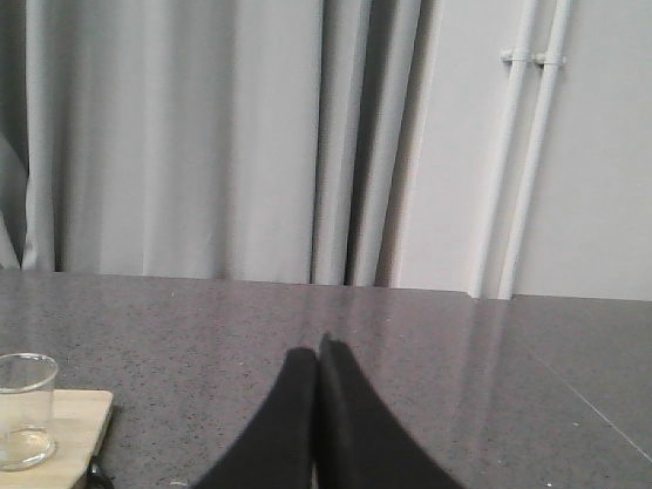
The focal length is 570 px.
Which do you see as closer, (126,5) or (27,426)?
(27,426)

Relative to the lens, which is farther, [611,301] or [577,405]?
[611,301]

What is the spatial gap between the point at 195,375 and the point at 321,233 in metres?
0.324

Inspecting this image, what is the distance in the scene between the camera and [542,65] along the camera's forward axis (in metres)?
0.784

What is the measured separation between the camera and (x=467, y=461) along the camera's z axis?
473mm

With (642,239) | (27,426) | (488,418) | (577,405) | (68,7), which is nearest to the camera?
(27,426)

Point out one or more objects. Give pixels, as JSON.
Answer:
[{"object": "beaker", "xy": [17, 412]}]

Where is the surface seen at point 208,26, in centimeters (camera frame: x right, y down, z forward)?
(-14.9, -27.5, 72.1)

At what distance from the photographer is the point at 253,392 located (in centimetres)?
53.6

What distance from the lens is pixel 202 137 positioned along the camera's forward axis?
75.7 cm

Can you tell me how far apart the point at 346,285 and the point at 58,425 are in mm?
491

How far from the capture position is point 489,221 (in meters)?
0.832

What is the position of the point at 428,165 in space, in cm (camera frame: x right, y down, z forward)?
(14.5, -11.1, 81.2)

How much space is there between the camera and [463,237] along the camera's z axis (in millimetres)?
852

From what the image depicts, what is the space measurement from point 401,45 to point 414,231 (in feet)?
0.854

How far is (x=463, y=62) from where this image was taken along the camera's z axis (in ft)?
2.540

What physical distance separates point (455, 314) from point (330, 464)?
72.1 cm

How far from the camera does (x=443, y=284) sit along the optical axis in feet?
2.858
